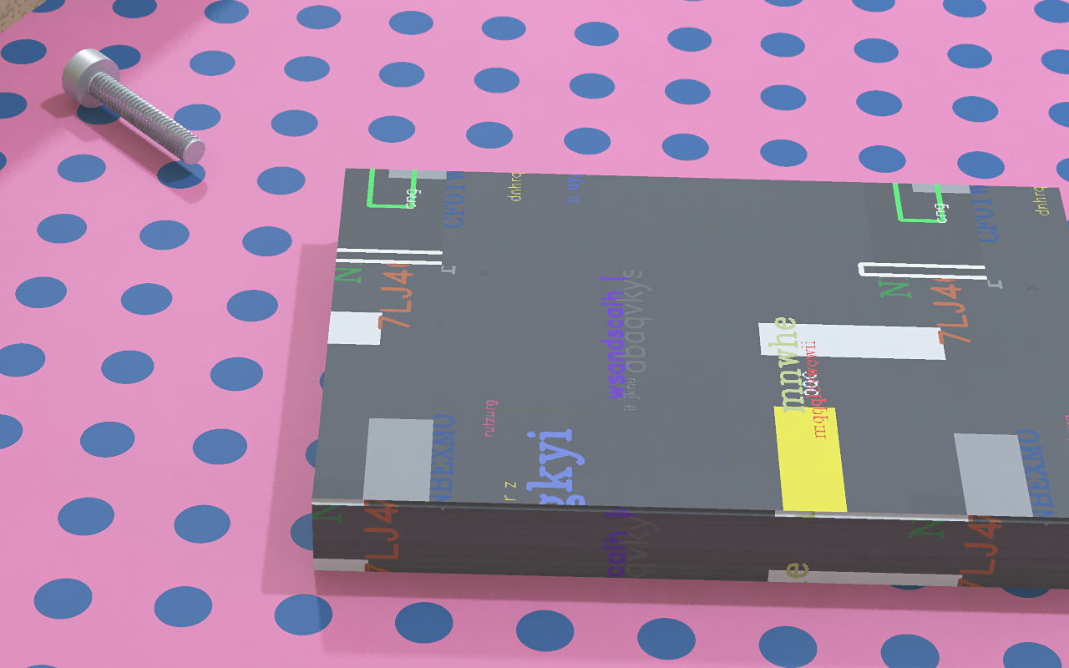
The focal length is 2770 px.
**Question:** How far is the bolt @ x=106, y=88 from the book @ x=696, y=380, in inches? Round it. Return JSON.
**Answer:** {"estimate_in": 8}

**Question:** How far is pixel x=538, y=338 from pixel x=1043, y=538, in inches? Round it. Return JSON.
**Answer:** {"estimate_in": 5}

**Question:** How far is pixel x=634, y=411 from pixel x=426, y=133, in inches? Round it. Return JSON.
**Answer:** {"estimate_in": 6}

